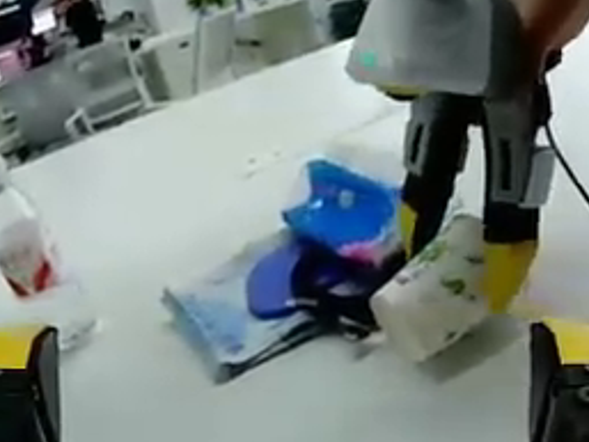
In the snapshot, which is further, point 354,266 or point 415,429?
point 354,266

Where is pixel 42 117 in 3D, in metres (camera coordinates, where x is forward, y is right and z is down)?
(2.831, -1.659, -0.620)

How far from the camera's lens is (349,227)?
1.271 feet

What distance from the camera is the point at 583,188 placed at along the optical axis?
37.5 cm

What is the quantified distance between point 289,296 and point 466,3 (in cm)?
24.9

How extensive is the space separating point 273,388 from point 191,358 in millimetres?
78

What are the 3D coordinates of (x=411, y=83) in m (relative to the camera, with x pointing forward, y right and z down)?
(0.216, 0.055, -0.063)

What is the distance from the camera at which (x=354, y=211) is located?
1.330ft

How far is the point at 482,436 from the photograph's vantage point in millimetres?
234

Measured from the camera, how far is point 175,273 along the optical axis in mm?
470

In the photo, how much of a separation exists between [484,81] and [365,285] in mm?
180

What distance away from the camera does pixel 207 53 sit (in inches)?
84.78

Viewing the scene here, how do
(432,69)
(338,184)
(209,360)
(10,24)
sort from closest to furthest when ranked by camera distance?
(432,69)
(209,360)
(338,184)
(10,24)

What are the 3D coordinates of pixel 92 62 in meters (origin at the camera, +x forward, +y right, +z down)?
(2.881, -1.339, -1.003)

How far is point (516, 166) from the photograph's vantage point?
234mm

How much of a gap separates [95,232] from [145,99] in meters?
2.61

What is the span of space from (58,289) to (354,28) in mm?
2781

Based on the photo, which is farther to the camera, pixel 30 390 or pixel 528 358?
pixel 528 358

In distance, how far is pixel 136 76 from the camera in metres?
2.95

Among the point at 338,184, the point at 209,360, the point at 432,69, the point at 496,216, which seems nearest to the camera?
the point at 432,69

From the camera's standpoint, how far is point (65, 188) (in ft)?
2.62

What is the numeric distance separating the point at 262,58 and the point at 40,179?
3.15m
